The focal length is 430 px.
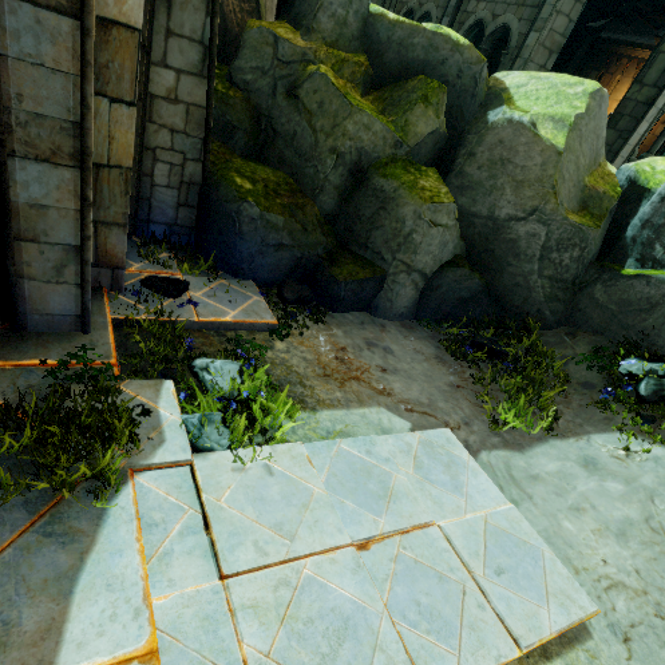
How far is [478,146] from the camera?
25.9 ft

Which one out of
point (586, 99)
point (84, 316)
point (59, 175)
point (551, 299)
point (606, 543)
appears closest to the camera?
point (59, 175)

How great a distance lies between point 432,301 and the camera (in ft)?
26.2

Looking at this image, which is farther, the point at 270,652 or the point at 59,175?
the point at 59,175

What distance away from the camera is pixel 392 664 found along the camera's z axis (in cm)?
281

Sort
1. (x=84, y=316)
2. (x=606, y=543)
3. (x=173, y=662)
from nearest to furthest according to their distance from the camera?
(x=173, y=662)
(x=84, y=316)
(x=606, y=543)

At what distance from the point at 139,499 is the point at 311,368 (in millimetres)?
2988

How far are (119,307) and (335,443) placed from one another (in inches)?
124

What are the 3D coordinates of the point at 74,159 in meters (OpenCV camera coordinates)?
(-2.28, -1.50, 3.74)

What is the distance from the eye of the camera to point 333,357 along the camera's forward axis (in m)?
6.20

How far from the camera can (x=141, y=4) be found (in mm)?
4021

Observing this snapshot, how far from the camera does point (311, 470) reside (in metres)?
4.01

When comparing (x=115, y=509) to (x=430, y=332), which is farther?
(x=430, y=332)

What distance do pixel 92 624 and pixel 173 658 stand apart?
0.54 m

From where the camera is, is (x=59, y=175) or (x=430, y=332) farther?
(x=430, y=332)

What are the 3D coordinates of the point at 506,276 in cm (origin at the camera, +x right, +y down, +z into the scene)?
(296, -92, 772)

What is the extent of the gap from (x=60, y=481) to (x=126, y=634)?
4.14ft

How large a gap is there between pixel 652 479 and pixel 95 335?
6.86m

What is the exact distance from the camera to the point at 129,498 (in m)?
3.12

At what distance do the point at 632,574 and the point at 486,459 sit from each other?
1779 millimetres

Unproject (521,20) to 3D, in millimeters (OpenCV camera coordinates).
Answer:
(5101, -8467, 13001)

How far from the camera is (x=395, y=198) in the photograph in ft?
22.9

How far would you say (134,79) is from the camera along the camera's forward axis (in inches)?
169
